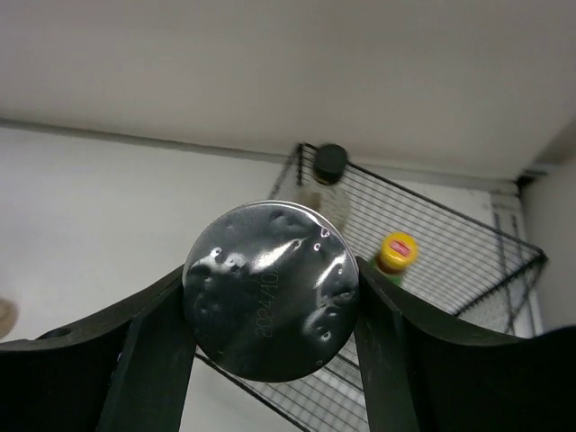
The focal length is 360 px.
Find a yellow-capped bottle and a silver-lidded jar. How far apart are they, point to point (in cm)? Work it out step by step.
Yellow-capped bottle: at (397, 252), depth ≈ 31.8 cm
Silver-lidded jar: at (270, 288), depth ≈ 10.8 cm
Gap across the image ≈ 10.2 cm
Depth gap = 31.8 - 10.8 = 21.0 cm
Distance = √(gap across the image² + depth gap²) = √(10.2² + 21.0²) = 23.3 cm
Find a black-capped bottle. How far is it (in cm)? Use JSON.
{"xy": [329, 166], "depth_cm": 29.0}
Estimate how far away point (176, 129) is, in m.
0.66
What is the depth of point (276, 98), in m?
0.56
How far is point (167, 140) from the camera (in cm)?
68.3
